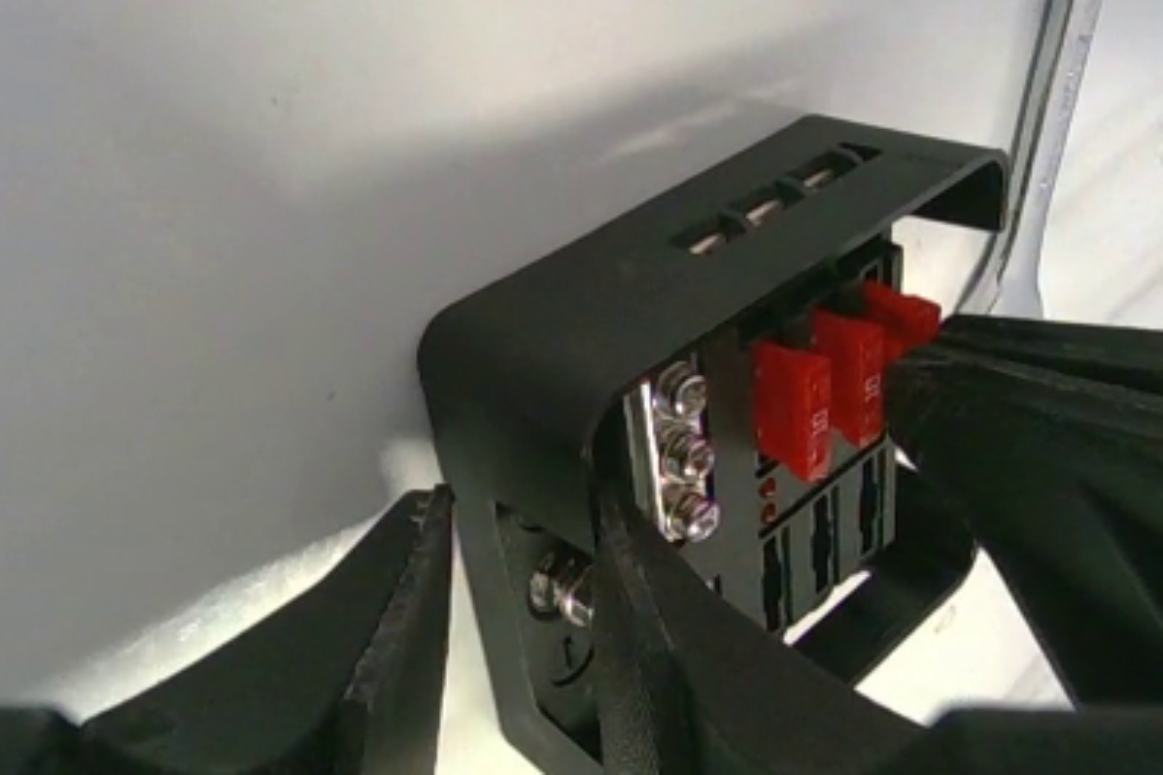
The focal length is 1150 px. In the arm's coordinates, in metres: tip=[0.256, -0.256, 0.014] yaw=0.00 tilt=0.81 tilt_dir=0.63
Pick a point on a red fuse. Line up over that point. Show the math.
Red fuse: at (788, 377)
Where the gripper would land: (470, 503)
Error right in the image ≈ 0.038 m
Error up in the image ≈ 0.014 m
Image right, in the arm's axes = (cos(yaw), sin(yaw)) = (cos(0.00), sin(0.00)) = (1.000, 0.000)
Image up, in the arm's axes = (-sin(yaw), cos(yaw)) = (0.000, 1.000)
Move = error right × image right + error up × image up = 0.038 × (1.000, 0.000) + 0.014 × (0.000, 1.000) = (0.038, 0.014) m
Target = tip + move = (0.256, -0.256) + (0.038, 0.014) = (0.294, -0.242) m
Distance to move = √(0.038² + 0.014²) = 0.040 m
Lined up before moving (within 0.02 m)? 0.040 ≥ 0.02, so no
